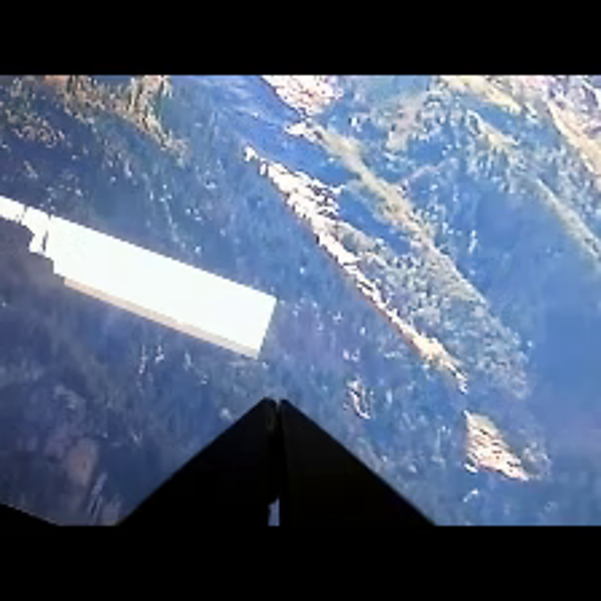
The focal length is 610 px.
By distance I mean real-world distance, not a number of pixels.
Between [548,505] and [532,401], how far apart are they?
0.054 metres

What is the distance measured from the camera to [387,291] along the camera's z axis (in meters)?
0.314

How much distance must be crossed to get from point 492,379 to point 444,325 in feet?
0.120

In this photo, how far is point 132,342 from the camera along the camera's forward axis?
0.328 metres

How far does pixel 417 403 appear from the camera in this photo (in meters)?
0.319

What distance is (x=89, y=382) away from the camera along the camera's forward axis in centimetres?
33.1

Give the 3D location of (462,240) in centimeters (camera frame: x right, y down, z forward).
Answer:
(10.1, -4.7, 30.9)

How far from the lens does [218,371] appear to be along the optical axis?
0.324 metres

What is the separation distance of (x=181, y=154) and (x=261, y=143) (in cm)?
4.3

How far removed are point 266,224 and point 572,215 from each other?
0.150m

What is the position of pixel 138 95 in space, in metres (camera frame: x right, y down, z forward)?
(-0.065, -0.126, 0.326)

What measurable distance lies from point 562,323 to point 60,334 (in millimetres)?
259

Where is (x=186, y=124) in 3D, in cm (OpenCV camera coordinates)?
(-3.9, -11.0, 32.4)

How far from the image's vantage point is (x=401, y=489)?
325mm

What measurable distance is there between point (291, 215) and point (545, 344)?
0.144m

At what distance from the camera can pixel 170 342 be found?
326 mm

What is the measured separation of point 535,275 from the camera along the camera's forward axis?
30.7 cm

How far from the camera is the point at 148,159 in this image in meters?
0.327
